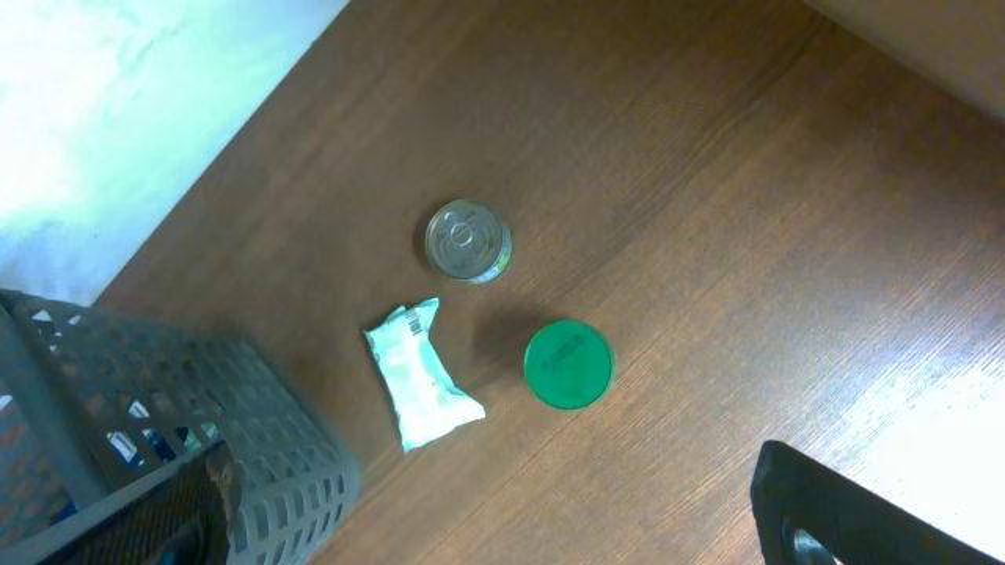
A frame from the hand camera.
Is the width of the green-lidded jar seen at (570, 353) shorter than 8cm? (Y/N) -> Y
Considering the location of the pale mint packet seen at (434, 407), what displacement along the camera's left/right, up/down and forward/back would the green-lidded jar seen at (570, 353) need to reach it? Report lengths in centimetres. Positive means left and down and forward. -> [11.0, 5.8, 7.7]
